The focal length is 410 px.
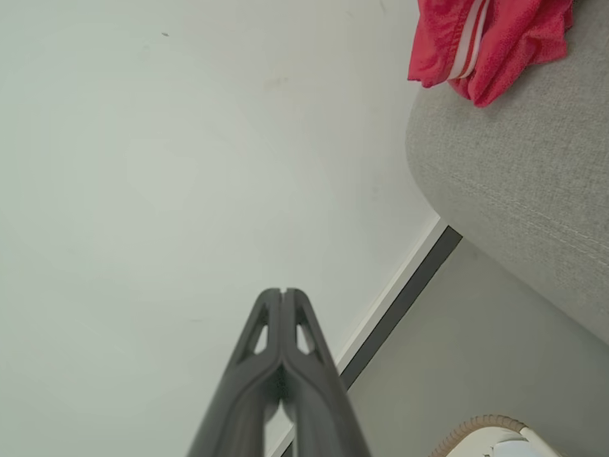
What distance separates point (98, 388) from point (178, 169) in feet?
1.530

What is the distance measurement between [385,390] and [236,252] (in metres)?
0.407

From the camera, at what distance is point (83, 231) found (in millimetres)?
641

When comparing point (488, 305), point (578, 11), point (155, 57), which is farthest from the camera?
point (488, 305)

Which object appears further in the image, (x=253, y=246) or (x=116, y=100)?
(x=253, y=246)

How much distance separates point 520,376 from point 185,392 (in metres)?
0.605

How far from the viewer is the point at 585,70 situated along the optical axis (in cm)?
22.6

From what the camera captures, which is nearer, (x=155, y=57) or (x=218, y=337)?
(x=155, y=57)

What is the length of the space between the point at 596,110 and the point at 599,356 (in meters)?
0.399

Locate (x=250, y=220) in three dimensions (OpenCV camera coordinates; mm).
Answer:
(-93, -13, 684)

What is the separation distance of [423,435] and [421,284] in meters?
0.272

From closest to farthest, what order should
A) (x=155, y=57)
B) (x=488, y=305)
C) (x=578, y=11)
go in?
1. (x=578, y=11)
2. (x=155, y=57)
3. (x=488, y=305)

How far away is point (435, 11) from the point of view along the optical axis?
0.273m

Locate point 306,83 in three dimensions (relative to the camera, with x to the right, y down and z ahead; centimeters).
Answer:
(0.0, -21.5, 62.9)

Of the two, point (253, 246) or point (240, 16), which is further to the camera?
point (253, 246)

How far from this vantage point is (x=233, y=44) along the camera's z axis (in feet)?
1.952

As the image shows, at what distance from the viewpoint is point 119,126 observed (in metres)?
0.602

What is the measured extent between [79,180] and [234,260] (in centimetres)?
27.3

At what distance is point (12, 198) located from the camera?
60.5 cm

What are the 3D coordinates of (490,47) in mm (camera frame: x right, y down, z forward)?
(112, -110, 261)

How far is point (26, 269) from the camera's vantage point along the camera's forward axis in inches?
25.32

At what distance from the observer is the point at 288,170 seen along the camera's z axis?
668 mm

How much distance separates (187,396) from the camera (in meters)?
0.782
